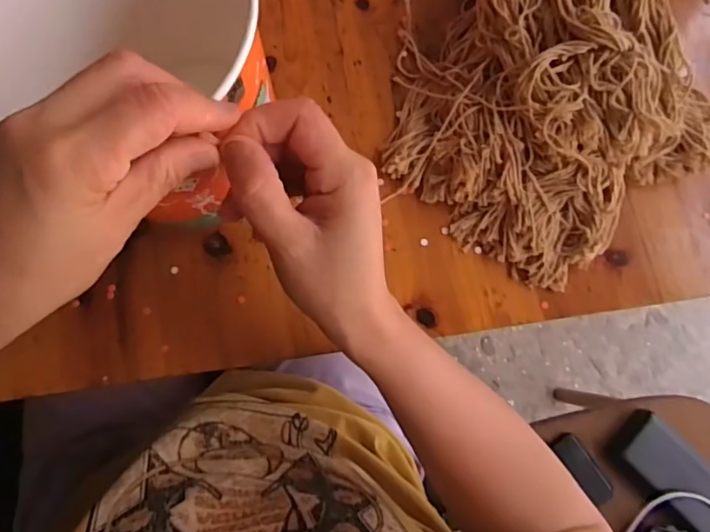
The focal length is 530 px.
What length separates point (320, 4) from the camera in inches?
16.19

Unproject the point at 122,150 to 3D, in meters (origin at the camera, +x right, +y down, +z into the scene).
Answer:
(-0.085, -0.042, 0.185)

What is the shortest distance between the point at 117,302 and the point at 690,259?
41.6cm

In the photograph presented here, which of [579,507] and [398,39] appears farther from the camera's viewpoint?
[398,39]

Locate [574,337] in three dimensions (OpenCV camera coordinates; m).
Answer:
(0.429, 0.134, 1.121)

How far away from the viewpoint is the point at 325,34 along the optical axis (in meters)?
0.409

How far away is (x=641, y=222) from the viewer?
1.356ft

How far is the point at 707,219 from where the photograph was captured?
41.6cm

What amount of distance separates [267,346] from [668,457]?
21.31 inches

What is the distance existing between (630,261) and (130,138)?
0.362 m

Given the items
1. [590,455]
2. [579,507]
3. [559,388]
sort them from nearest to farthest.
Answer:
1. [579,507]
2. [590,455]
3. [559,388]

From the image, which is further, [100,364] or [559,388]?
[559,388]

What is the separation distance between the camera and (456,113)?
379 millimetres

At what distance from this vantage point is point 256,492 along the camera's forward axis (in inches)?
13.68

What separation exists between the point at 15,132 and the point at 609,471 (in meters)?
0.699

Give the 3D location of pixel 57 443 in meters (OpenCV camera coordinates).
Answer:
(-0.271, 0.159, 0.489)

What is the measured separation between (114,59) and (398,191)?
23.5 centimetres

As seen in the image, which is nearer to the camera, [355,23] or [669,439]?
[355,23]

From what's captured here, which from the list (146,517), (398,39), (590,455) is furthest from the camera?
(590,455)

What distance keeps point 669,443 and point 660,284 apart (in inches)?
14.27

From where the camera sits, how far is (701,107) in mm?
406

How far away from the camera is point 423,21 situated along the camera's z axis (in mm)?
417

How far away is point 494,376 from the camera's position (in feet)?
3.567
